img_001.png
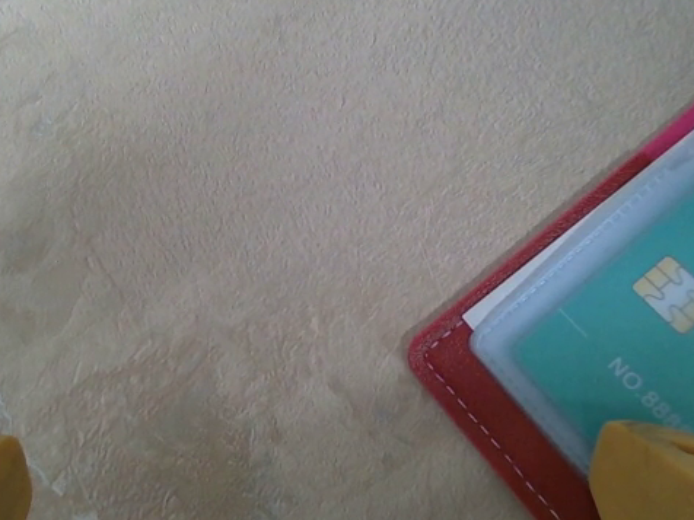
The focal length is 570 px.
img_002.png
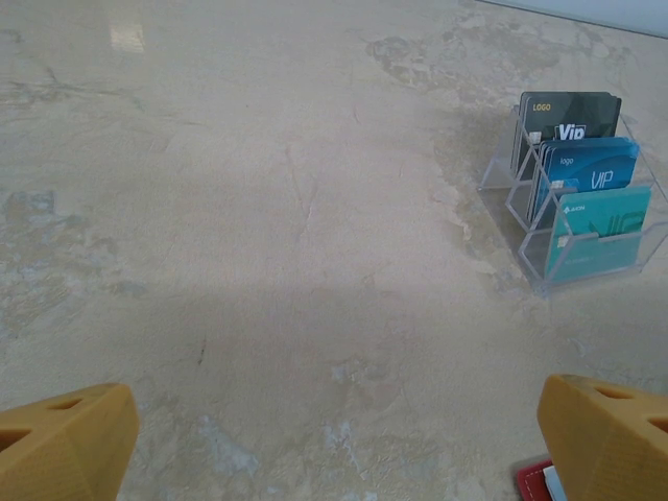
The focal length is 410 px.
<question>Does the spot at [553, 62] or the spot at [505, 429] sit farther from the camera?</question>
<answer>the spot at [553, 62]</answer>
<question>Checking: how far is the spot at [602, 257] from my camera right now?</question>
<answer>11.0 inches</answer>
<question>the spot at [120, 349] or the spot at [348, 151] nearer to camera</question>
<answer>the spot at [120, 349]</answer>
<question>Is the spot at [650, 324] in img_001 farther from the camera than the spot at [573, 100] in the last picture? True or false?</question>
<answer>false</answer>
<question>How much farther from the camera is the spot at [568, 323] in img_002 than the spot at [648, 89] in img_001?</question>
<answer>6.3 inches</answer>
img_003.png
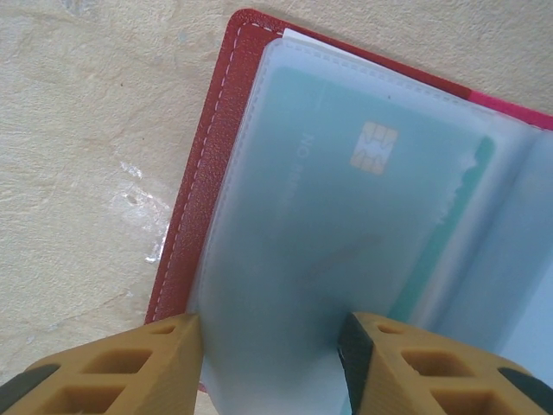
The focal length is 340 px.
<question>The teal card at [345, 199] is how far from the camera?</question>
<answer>3.2 inches</answer>
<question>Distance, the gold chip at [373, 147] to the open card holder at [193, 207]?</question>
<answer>1.9 inches</answer>
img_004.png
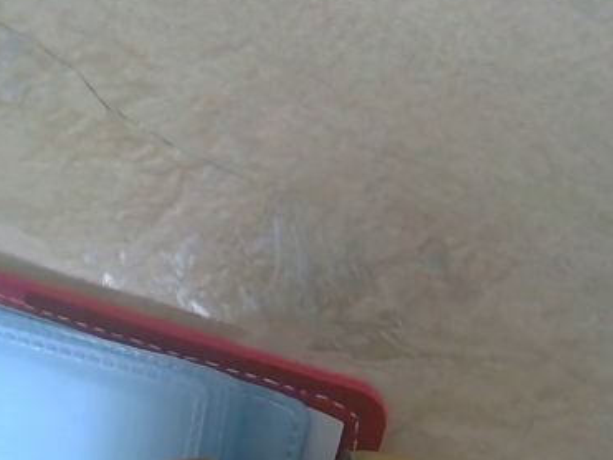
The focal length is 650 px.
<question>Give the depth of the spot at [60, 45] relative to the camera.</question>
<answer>3.8 inches</answer>
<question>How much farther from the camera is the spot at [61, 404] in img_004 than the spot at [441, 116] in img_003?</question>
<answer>0.9 inches</answer>
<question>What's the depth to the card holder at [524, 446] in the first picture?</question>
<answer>4.1 inches</answer>
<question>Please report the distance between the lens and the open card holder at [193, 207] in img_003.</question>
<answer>3.6 inches</answer>
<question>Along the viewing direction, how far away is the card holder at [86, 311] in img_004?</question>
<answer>3.9 inches</answer>
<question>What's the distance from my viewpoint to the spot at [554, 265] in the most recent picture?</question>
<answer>3.5 inches</answer>
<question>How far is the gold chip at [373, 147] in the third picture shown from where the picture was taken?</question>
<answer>3.1 inches</answer>
